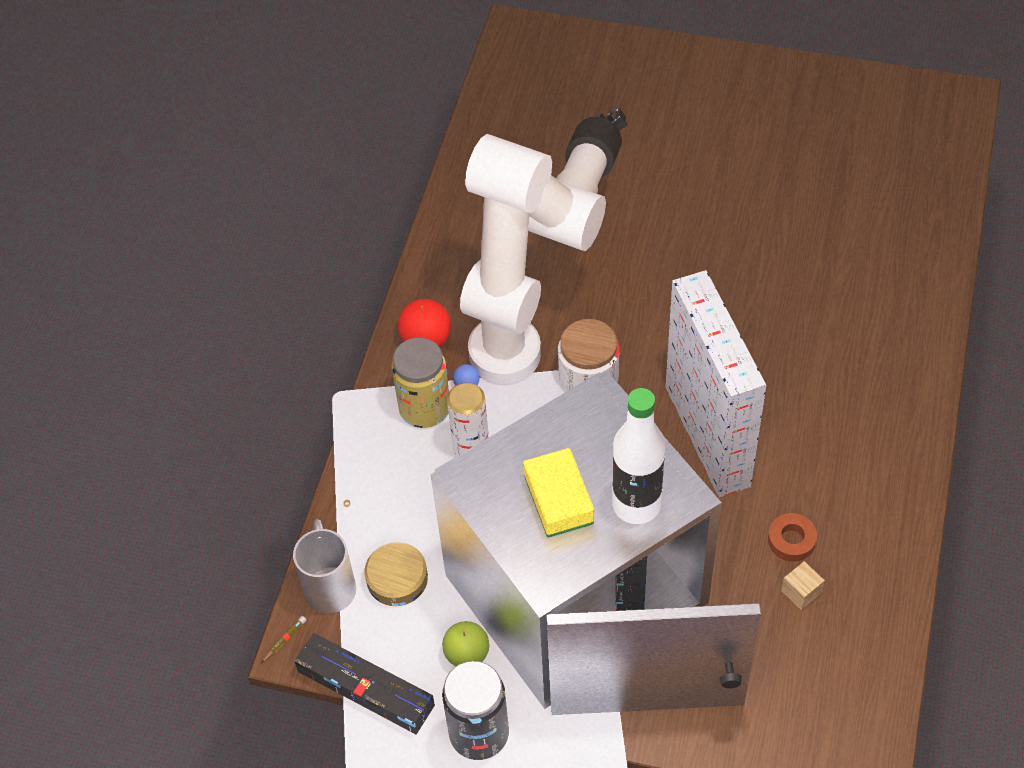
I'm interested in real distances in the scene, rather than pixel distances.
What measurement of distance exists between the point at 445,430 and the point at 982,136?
102.1 cm

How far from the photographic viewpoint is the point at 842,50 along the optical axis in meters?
3.858

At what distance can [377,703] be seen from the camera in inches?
87.35

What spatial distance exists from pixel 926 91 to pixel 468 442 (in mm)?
1030

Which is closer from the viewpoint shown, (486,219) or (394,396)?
(486,219)

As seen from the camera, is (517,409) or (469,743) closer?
(469,743)

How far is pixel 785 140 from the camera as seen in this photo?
9.137ft

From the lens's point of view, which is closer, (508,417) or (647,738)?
(647,738)

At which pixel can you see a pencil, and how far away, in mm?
[285, 638], 2308 mm

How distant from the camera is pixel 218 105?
12.589ft

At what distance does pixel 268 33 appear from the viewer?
3.959 metres

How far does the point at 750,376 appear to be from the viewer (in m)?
2.214

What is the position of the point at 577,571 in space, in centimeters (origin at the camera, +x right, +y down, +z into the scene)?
(7.9, 22.5, 205.1)

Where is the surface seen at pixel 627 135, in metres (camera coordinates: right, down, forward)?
(0.190, -0.408, 2.804)

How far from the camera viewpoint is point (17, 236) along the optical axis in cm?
364.6

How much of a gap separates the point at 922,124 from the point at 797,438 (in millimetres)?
654

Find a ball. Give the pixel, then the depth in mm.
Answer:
[466,375], 2500 mm

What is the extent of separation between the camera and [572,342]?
2457 mm

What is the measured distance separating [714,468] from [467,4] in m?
1.928
